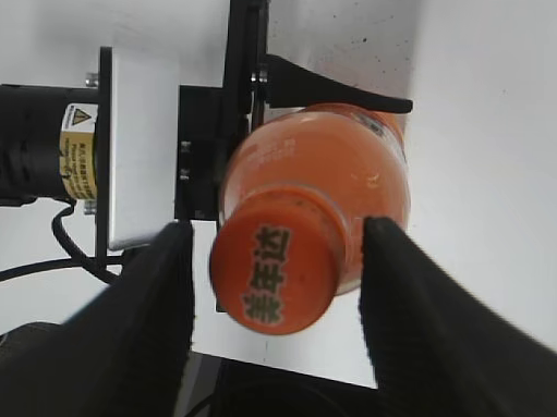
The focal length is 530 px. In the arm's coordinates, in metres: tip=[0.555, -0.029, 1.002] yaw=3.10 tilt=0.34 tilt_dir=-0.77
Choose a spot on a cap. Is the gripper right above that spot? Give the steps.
Cap: pixel (276, 269)
Going straight down, the gripper lands at: (278, 259)
Error right in the image: about 0.003 m
Error up in the image: about 0.003 m
Image right, in the arm's axes = (cos(yaw), sin(yaw)) = (cos(3.10), sin(3.10)) = (-0.999, 0.042)
Image up, in the arm's axes = (-sin(yaw), cos(yaw)) = (-0.042, -0.999)
Move = error right * image right + error up * image up = 0.003 * (-0.999, 0.042) + 0.003 * (-0.042, -0.999) = (-0.003, -0.003) m
New position = tip + move = (0.555, -0.029) + (-0.003, -0.003) = (0.552, -0.032) m
Length of the move = sqrt((-0.003)^2 + (-0.003)^2) = 0.004 m
Lined up (within 0.02 m)? 0.004 < 0.02, so yes
